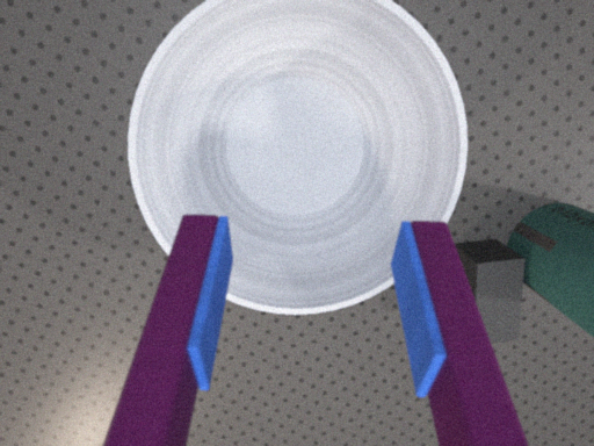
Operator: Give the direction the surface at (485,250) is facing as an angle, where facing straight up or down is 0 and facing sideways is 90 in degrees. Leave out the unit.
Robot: 90
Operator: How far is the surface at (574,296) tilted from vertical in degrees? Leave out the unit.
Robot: 0
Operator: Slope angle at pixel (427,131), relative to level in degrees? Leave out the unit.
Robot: 58
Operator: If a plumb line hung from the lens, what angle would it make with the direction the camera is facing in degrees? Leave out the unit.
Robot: 18
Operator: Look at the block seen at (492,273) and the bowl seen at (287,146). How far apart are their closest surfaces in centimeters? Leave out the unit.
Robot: 4.4
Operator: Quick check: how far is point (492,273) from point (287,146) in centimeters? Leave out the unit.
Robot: 12.9
